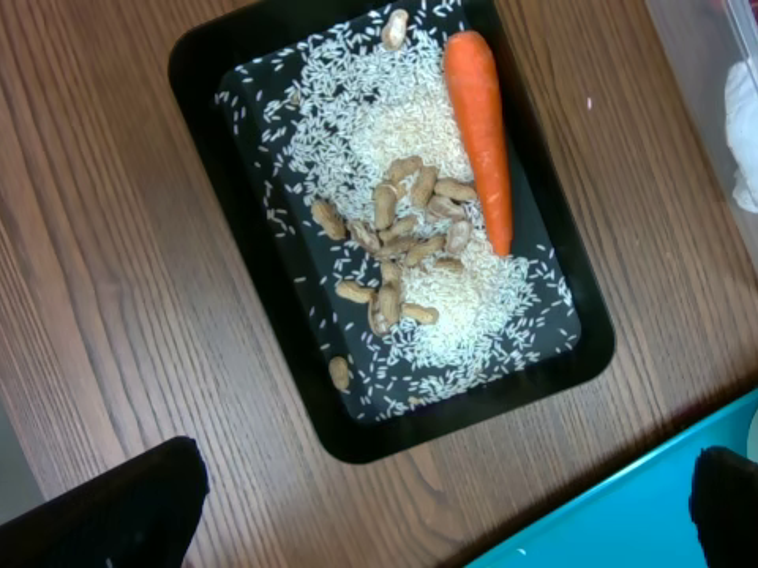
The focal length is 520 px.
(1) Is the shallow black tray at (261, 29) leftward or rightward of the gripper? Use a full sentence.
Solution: To center on the shallow black tray at (261, 29), the arm must translate left.
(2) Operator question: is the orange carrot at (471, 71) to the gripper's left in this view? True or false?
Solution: False
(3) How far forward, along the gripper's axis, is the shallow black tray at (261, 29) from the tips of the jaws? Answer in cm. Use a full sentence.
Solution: Projected onto the approach axis, the distance from the fingertips to the shallow black tray at (261, 29) comes to 26.9 cm.
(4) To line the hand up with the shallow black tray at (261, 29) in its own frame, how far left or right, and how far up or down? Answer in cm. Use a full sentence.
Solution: The in-plane displacement from the gripper axis to the shallow black tray at (261, 29) amounts to 11.3 cm left and 7.6 cm up.
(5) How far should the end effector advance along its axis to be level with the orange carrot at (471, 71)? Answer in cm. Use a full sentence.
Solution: Depth-wise, along the approach, the orange carrot at (471, 71) lies in front of the fingers by 24.7 cm.
